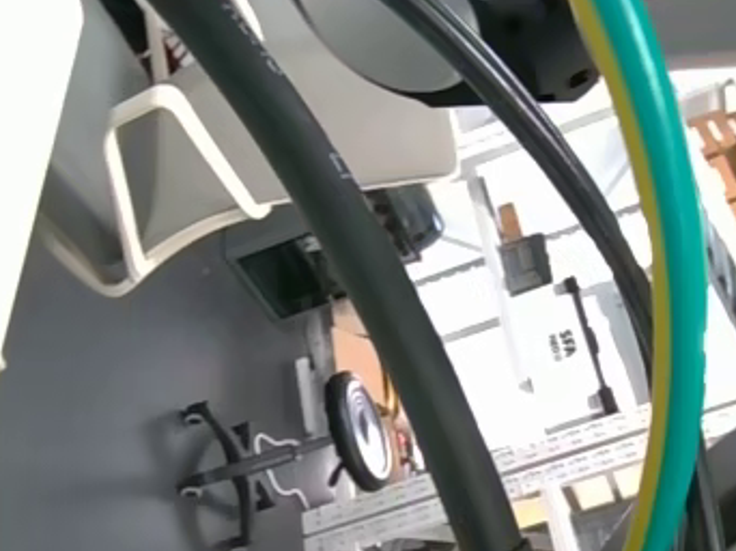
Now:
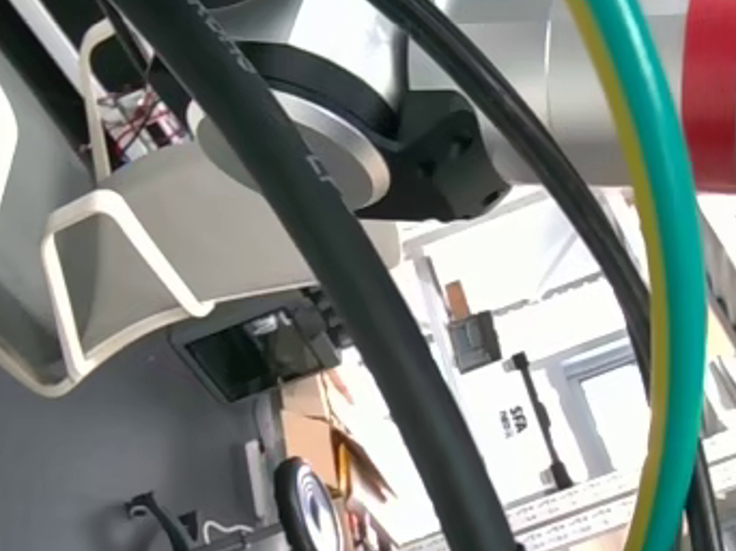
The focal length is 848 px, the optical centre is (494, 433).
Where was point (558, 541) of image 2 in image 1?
[603, 465]
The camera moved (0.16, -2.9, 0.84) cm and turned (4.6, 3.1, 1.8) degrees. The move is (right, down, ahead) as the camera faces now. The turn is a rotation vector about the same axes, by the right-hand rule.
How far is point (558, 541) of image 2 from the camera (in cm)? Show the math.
In image 1: (603, 465)
Lens distortion: small
With the camera's turn undone = (603, 465) rotated by (-4.6, -3.1, -1.8) degrees = (559, 530)
Parallax in y = 530 − 541 = -11 px
Pixels from centre = 530 − 433 = 97 px
Depth = (focal length × move down − pixels from centre × move ahead) / parallax = (848 × (-2.9) − 97 × 0.84) / (-11) = (-2459.2 − 81.48) / (-11) = -2540.68 / (-11) = 231.0 cm
